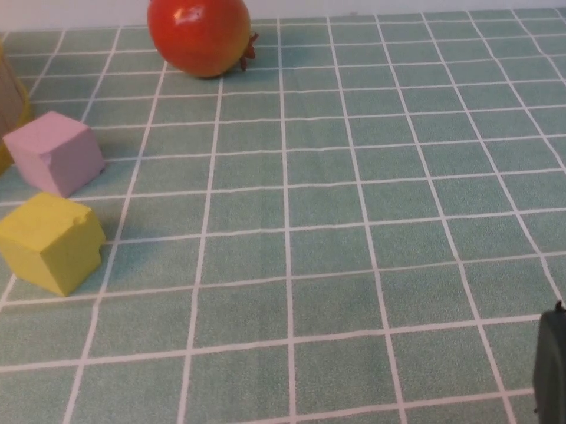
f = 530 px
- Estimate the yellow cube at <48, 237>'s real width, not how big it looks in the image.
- 53mm
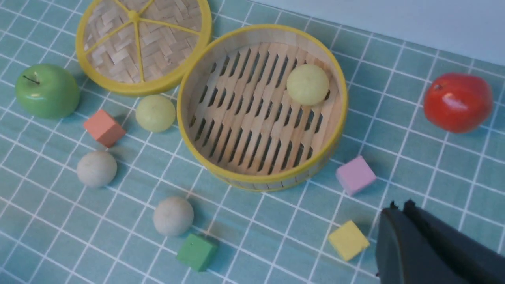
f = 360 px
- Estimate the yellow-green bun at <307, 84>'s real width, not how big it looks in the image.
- 52mm
